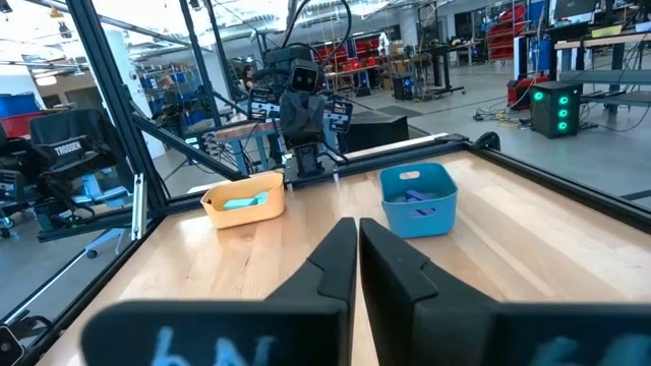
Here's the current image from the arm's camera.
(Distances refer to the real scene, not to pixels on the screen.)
Question: From pixel column 331, row 285, how far is pixel column 80, row 126?
Answer: Approx. 2.59 m

Question: i need the depth for pixel column 53, row 257
Answer: Approx. 2.70 m

Question: Let me know the depth of pixel column 581, row 127.
Answer: Approx. 3.33 m

Question: What is the distance between the camera and pixel column 396, row 54?
Answer: Approx. 5.36 m

Question: Where along the depth axis is pixel column 476, row 24, counting from the camera?
Answer: Approx. 5.21 m

Question: Work out how far pixel column 80, row 126 is from the camera's viewpoint.
Answer: Approx. 2.09 m

